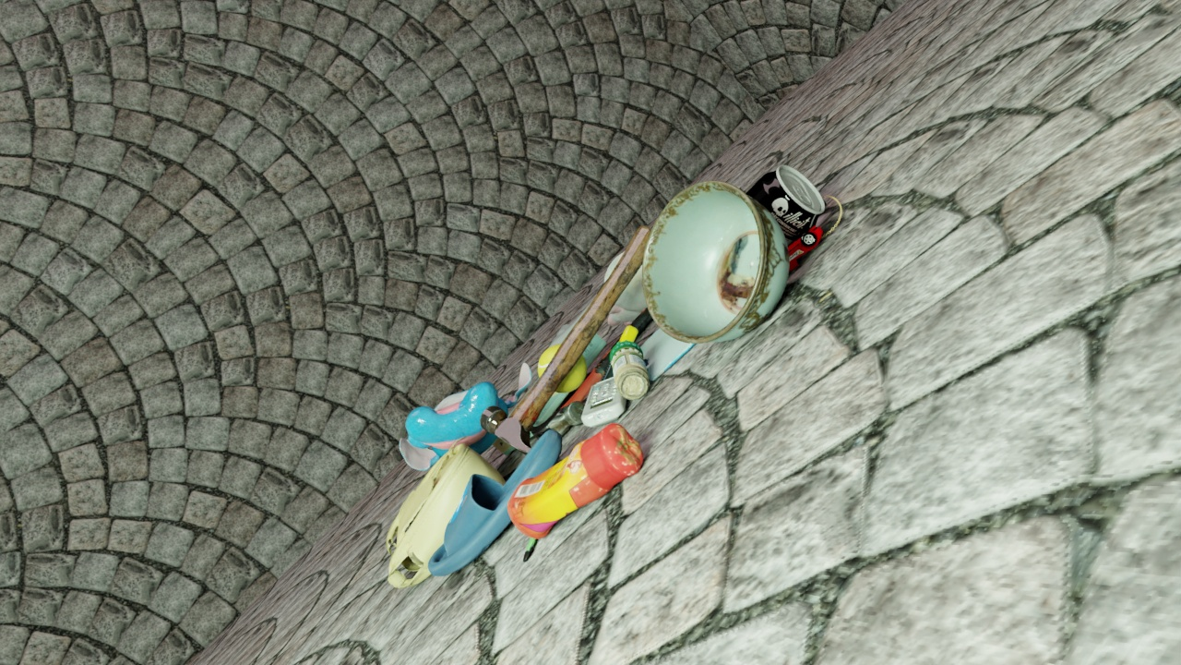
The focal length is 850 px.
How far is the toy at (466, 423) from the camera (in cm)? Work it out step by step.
Edge pixels: (400, 439), (525, 387)
Real size across the view ~ 19.3 cm
Size in the image = sqrt((525 - 400)**2 + (439 - 387)**2) = 135 px
Distance from the camera = focal length * real size / size in the image = 850 * 19.3 / 135 = 121.5 cm
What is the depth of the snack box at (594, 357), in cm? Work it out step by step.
Edge pixels: (596, 335), (518, 450)
Real size across the view ~ 21.4 cm
Size in the image = sqrt((596 - 518)**2 + (450 - 335)**2) = 139 px
Distance from the camera = focal length * real size / size in the image = 850 * 21.4 / 139 = 130.9 cm
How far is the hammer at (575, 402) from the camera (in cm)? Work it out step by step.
Edge pixels: (648, 309), (532, 437)
Real size across the view ~ 24.9 cm
Size in the image = sqrt((648 - 532)**2 + (437 - 309)**2) = 173 px
Distance from the camera = focal length * real size / size in the image = 850 * 24.9 / 173 = 122.3 cm
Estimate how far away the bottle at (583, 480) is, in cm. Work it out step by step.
Edge pixels: (512, 523), (635, 439)
Real size across the view ~ 13.3 cm
Size in the image = sqrt((635 - 512)**2 + (523 - 439)**2) = 149 px
Distance from the camera = focal length * real size / size in the image = 850 * 13.3 / 149 = 75.9 cm
